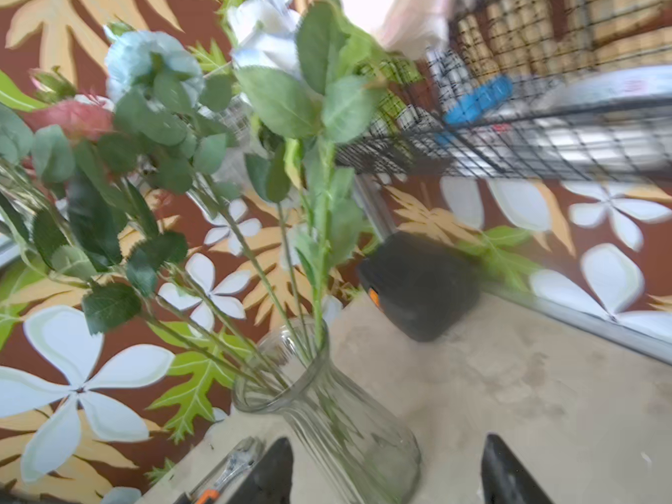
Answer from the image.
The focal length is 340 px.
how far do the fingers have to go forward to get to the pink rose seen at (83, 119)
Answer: approx. 22.9 centimeters
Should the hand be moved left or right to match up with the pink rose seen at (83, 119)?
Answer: left
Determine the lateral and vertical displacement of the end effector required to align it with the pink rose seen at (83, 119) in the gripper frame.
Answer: 24.8 centimeters left, 6.6 centimeters up
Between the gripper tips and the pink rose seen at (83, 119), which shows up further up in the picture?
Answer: the pink rose seen at (83, 119)
